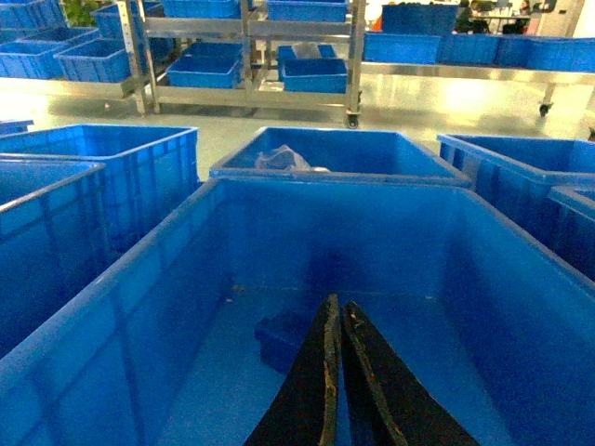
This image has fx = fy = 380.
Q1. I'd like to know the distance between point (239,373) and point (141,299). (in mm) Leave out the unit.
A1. 158

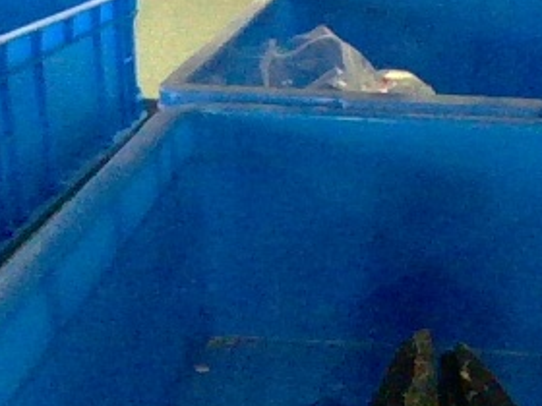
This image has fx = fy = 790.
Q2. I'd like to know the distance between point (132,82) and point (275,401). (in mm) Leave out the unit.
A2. 581

